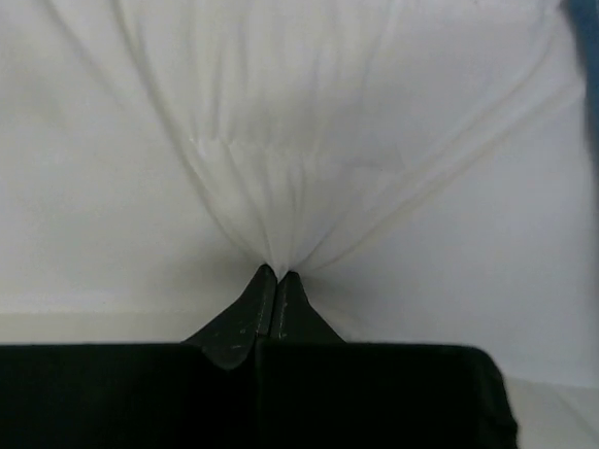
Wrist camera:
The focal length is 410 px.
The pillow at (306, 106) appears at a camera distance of 17.1 centimetres.
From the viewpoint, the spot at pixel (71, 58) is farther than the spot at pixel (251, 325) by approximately 8.4 centimetres.
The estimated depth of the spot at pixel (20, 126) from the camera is 17.6 centimetres.
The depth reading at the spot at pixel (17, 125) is 17.5 centimetres.
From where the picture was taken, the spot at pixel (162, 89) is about 17.3 centimetres away.
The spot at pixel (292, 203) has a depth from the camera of 16.9 centimetres.
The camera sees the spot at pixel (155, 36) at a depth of 17.3 centimetres.
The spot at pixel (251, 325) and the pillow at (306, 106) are 10.9 centimetres apart.
